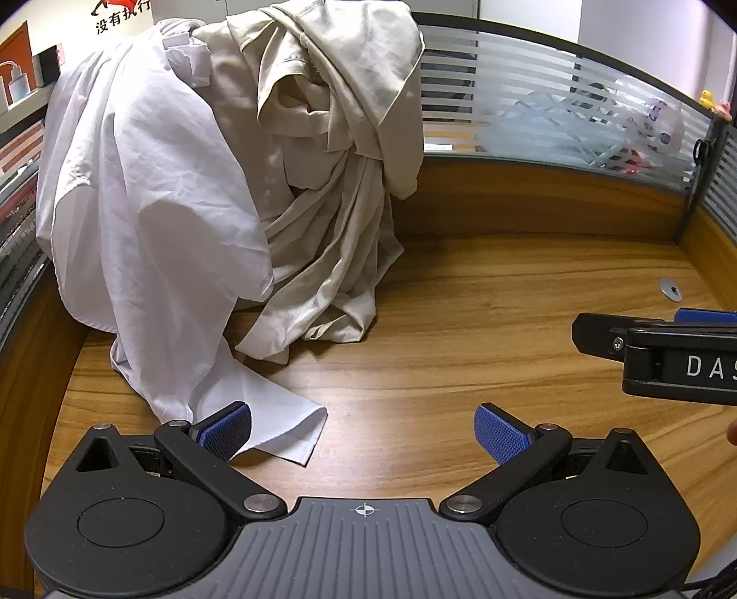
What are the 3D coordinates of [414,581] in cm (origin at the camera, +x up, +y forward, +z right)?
(-4.0, 3.9, 0.8)

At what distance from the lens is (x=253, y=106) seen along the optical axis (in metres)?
0.335

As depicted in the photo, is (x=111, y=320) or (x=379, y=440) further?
(x=379, y=440)

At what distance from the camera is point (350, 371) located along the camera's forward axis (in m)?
0.391

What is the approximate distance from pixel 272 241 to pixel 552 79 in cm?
45.9

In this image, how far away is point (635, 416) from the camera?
0.322 meters

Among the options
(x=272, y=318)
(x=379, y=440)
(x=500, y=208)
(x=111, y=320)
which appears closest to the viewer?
(x=111, y=320)

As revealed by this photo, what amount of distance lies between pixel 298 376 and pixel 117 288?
0.221 m

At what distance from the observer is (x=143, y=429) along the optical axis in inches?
13.20

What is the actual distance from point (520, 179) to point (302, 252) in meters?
0.366

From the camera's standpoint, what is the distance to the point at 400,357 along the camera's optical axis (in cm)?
40.2

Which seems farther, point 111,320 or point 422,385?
point 422,385

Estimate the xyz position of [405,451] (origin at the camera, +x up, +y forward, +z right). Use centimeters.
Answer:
(-14.1, 32.6, 4.3)

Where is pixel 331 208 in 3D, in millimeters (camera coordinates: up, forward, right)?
(126, 405, -38)

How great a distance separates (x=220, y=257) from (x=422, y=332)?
25.9cm

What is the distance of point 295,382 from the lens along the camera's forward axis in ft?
1.252

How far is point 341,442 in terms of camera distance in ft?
1.094

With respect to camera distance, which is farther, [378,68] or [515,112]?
[515,112]

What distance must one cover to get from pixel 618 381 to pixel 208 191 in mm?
516

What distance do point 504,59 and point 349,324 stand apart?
0.411 metres

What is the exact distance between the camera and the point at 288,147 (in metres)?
0.361

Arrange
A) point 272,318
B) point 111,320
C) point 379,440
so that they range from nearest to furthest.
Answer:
1. point 111,320
2. point 379,440
3. point 272,318

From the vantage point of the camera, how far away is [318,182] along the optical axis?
373mm
